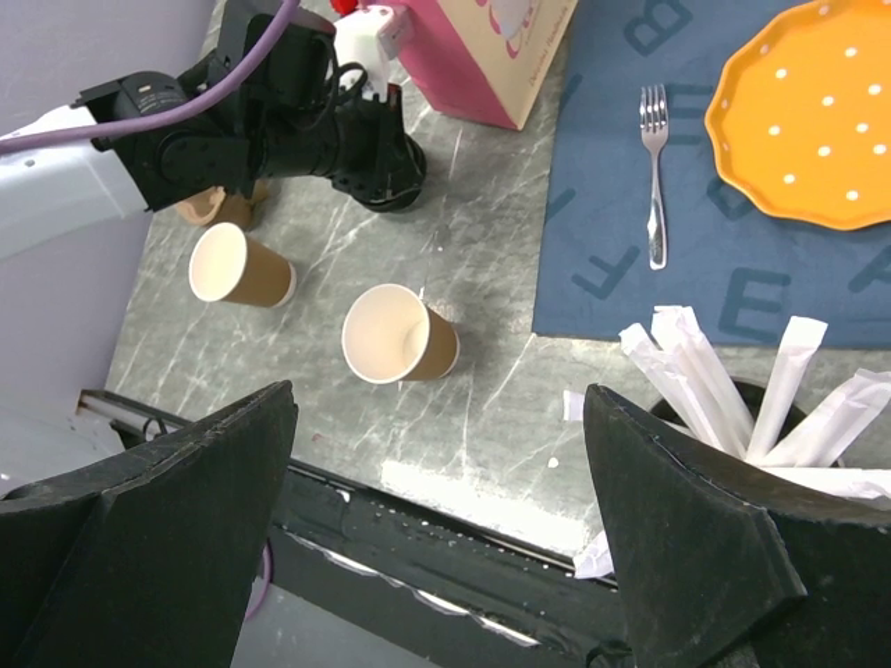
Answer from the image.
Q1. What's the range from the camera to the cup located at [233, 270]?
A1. 58.1 centimetres.

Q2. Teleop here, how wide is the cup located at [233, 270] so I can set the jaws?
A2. 7.3 centimetres.

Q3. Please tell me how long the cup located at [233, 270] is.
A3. 11.1 centimetres.

